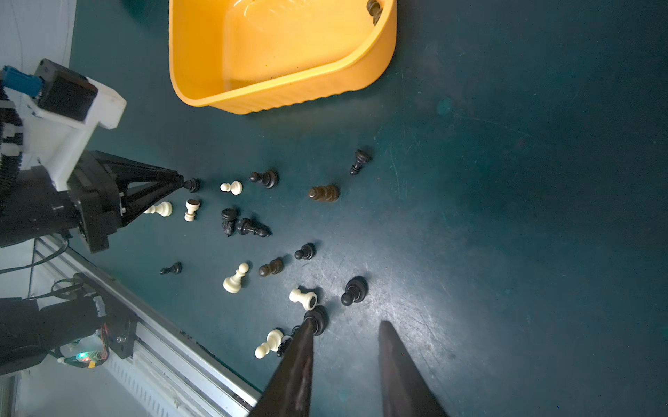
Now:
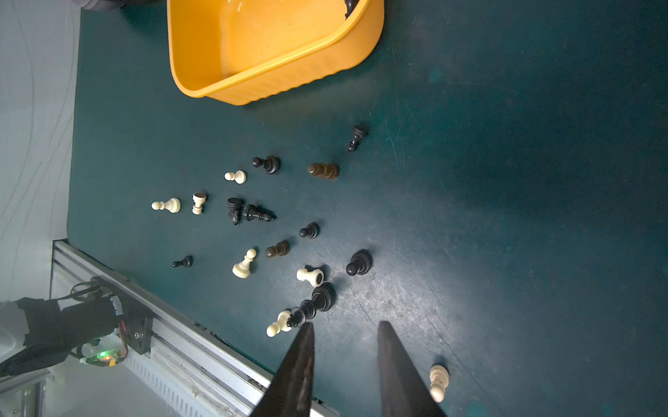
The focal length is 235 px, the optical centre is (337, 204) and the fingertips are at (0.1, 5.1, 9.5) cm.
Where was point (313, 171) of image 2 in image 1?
[313, 195]
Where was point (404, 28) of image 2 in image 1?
[415, 54]
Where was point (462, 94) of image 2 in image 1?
[470, 130]
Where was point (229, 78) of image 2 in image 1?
[232, 91]
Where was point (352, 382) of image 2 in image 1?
[340, 408]
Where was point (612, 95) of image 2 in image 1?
[623, 148]
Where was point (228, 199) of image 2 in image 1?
[222, 210]
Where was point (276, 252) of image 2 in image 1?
[270, 271]
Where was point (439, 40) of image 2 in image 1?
[451, 72]
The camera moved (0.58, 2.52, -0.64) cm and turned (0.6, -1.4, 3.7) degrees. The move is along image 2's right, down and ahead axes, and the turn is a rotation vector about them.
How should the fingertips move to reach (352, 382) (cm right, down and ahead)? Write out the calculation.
Same point in image 1: (340, 408)
Lens distortion: small
Without the rotation = (340, 408) rotated by (-0.6, 1.4, -3.7) degrees = (359, 412)
Disparity in y = 412 − 382 = 30 px
Pixels from centre = 412 − 204 = 208 px
Depth = (focal length × move down − pixels from centre × move ahead) ÷ disparity = (235 × 2.52 − 208 × (-0.64)) ÷ 30 = (592.2 − (-133.12)) ÷ 30 = 725.32 ÷ 30 = 24.2 cm
Right of the camera ≈ 1.5 cm
Down from the camera ≈ 17.2 cm
Offset = (right, down, depth) − fingertips = (1.5, 17.2, 24.2) − (0.1, 5.1, 9.5) = (1.4, 12.1, 14.7) cm
Would closing now pinch that exact spot? no
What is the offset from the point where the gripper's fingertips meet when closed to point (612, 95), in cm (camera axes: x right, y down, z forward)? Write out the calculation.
Same point in image 1: (623, 148)
Lens distortion: small, but non-square pixels can throw off triangulation
Depth ≈ 16.8 cm
Right of the camera ≈ 19.8 cm
Down from the camera ≈ -7.3 cm
Offset = (right, down, depth) − fingertips = (19.8, -7.3, 16.8) − (0.1, 5.1, 9.5) = (19.7, -12.4, 7.3) cm
Would closing now pinch that exact spot? no
